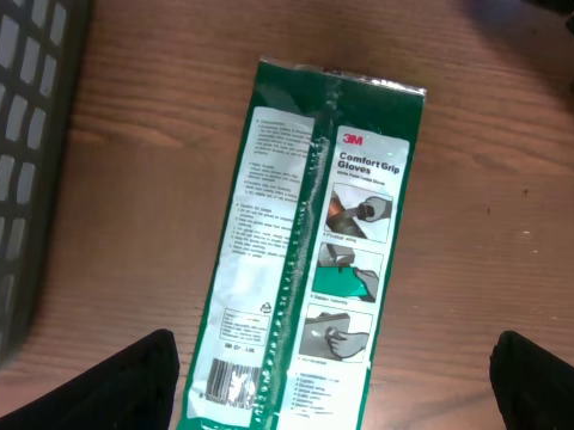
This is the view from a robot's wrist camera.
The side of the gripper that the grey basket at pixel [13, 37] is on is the left.
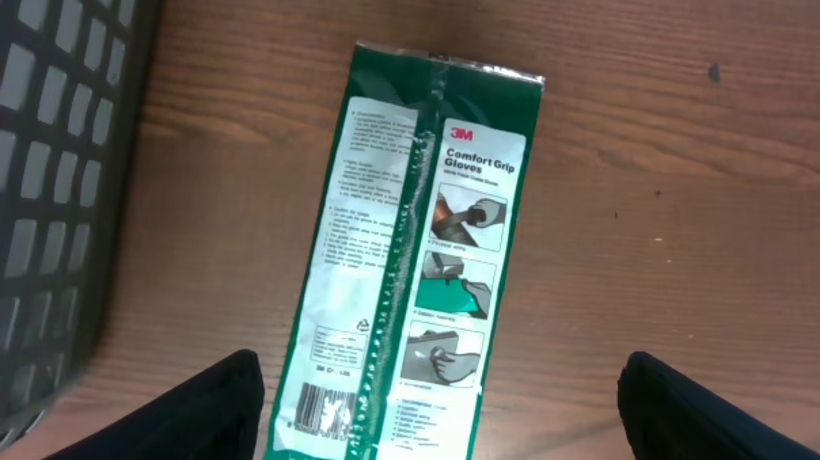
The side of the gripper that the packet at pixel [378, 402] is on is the left.
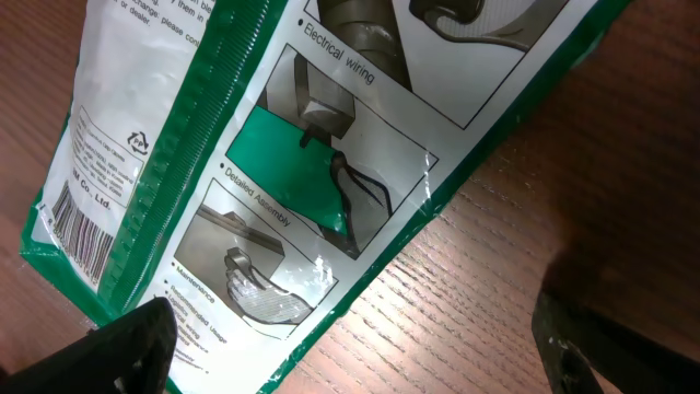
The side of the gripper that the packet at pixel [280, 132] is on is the left.
